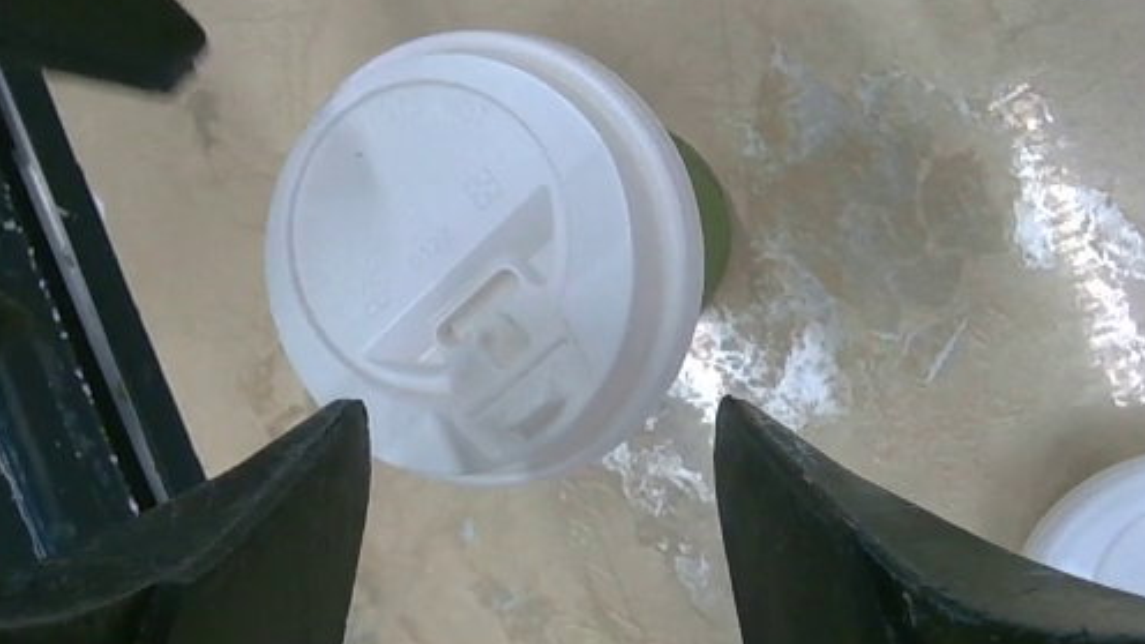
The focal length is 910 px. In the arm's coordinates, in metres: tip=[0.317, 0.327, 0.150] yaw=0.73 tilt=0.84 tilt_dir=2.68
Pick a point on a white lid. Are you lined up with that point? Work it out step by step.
White lid: at (485, 243)
Spot straight below the gripper: (561, 405)
Gap right in the image ≈ -0.018 m
Gap up in the image ≈ 0.028 m
Image right, in the arm's axes = (cos(yaw), sin(yaw)) = (cos(0.73), sin(0.73)) = (0.745, 0.667)
Image up, in the arm's axes = (-sin(yaw), cos(yaw)) = (-0.667, 0.745)
Move = gap right × image right + gap up × image up = -0.018 × (0.745, 0.667) + 0.028 × (-0.667, 0.745) = (-0.032, 0.009) m
Target = tip + move = (0.317, 0.327) + (-0.032, 0.009) = (0.285, 0.336) m
Length of the move = √((-0.032)² + 0.009²) = 0.033 m
Lined up (within 0.02 m)? 0.033 ≥ 0.02, so no
